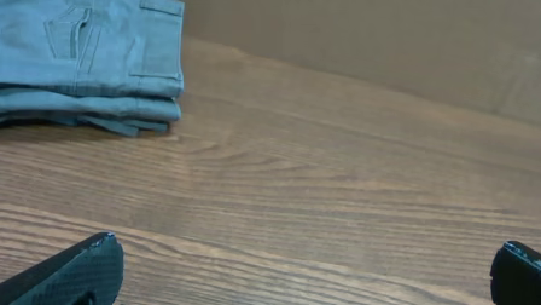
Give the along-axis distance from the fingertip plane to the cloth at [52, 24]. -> 31.2 cm ahead.
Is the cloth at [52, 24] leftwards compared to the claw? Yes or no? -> Yes.
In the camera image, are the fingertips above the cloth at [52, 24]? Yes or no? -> No.
